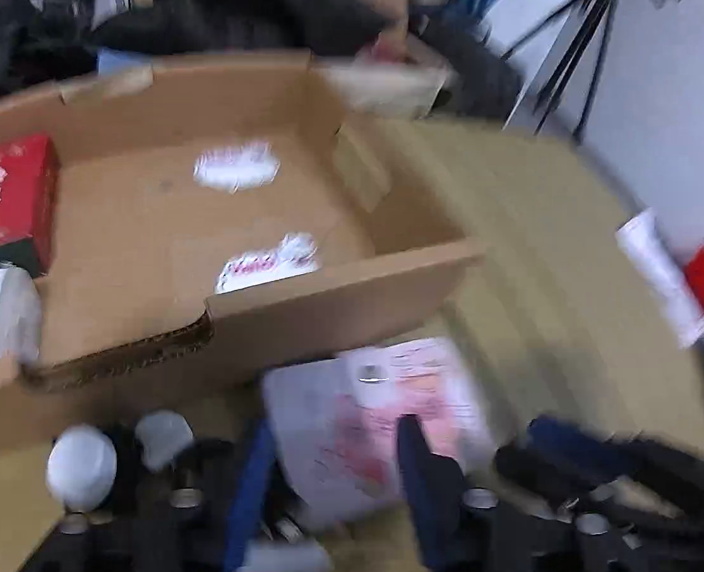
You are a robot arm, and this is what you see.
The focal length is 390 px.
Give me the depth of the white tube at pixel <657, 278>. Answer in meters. About 0.398 meters.
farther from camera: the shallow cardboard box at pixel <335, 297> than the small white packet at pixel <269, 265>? No.
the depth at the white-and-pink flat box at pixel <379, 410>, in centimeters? About 17.3 centimeters.
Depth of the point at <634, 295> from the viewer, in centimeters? About 35.2 centimeters.
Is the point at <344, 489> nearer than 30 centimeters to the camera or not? Yes.
